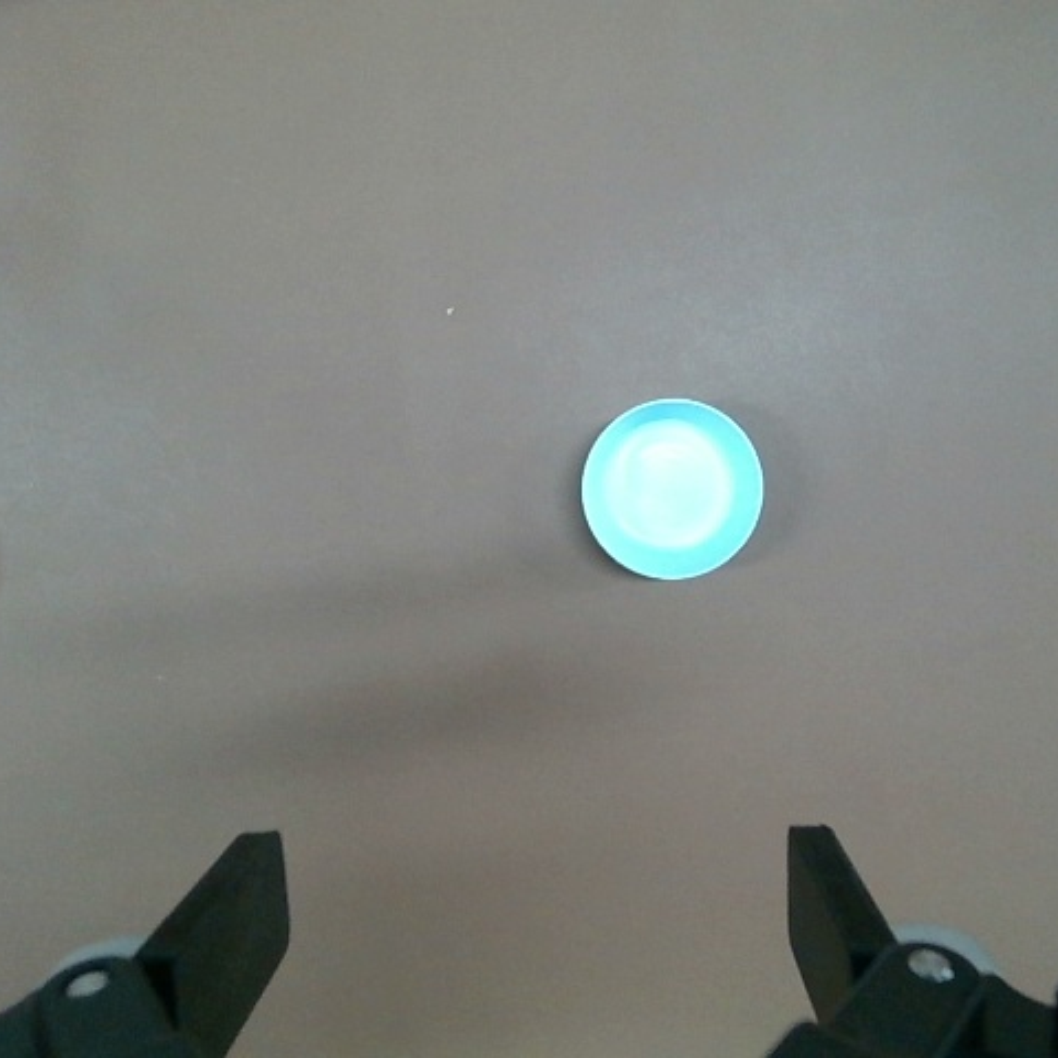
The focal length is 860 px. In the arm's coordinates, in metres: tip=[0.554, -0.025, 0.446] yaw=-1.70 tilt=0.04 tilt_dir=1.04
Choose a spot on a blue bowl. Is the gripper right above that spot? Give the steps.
Blue bowl: at (673, 490)
Going straight down, the gripper lands at: (598, 553)
Offset right in the image ≈ 0.052 m
Offset up in the image ≈ 0.046 m
Image right, in the arm's axes = (cos(yaw), sin(yaw)) = (cos(-1.70), sin(-1.70)) = (-0.129, -0.992)
Image up, in the arm's axes = (-sin(yaw), cos(yaw)) = (0.992, -0.129)
Move = offset right · image right + offset up · image up = 0.052 · (-0.129, -0.992) + 0.046 · (0.992, -0.129) = (0.039, -0.058) m
Target = tip + move = (0.554, -0.025) + (0.039, -0.058) = (0.593, -0.083) m
Distance to move = √(0.039² + (-0.058)²) = 0.070 m
Lined up (within 0.02 m)? 0.070 ≥ 0.02, so no
